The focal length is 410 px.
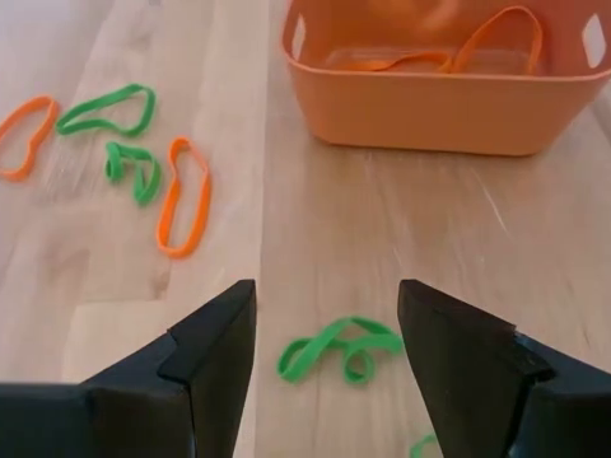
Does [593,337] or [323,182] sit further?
[323,182]

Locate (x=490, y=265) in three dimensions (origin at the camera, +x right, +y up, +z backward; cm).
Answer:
(8.6, -1.7, -19.4)

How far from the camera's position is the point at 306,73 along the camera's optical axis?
0.617 ft

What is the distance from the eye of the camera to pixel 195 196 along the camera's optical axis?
231mm

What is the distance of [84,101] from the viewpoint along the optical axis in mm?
284

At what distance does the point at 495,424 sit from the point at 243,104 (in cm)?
23.9

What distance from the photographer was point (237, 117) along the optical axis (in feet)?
0.854

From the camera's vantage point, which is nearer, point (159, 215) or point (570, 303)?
point (570, 303)

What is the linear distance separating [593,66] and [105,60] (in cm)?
31.2

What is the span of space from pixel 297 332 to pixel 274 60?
0.634ft

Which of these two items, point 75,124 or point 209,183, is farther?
point 75,124

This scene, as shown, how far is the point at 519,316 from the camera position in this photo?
181 mm

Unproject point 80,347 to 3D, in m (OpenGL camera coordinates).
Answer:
(-0.107, -0.056, -0.190)

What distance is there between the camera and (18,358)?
190mm

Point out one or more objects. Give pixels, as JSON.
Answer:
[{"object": "green band", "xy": [313, 349]}]

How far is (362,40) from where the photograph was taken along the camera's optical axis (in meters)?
0.268

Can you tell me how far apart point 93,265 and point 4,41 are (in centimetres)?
25.5

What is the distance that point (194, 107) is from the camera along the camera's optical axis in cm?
26.9
